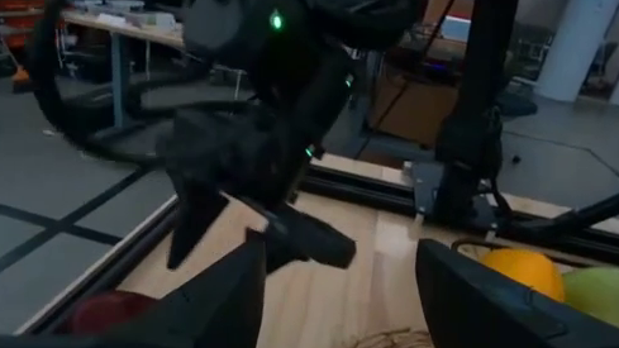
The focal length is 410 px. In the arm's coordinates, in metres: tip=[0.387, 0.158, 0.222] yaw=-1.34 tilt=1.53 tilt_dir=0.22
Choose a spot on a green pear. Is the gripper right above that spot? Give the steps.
Green pear: at (609, 294)
Where the gripper would land: below the image
Offset right in the image ≈ 0.195 m
Offset up in the image ≈ 0.124 m
Image right, in the arm's axes = (cos(yaw), sin(yaw)) = (cos(-1.34), sin(-1.34)) = (0.229, -0.973)
Image up, in the arm's axes = (-sin(yaw), cos(yaw)) = (0.973, 0.229)
Move = offset right · image right + offset up · image up = 0.195 · (0.229, -0.973) + 0.124 · (0.973, 0.229) = (0.165, -0.161) m
New position = tip + move = (0.387, 0.158) + (0.165, -0.161) = (0.552, -0.003) m
Length of the move = √(0.165² + (-0.161)²) = 0.231 m
Lined up (within 0.02 m)? 0.231 ≥ 0.02, so no
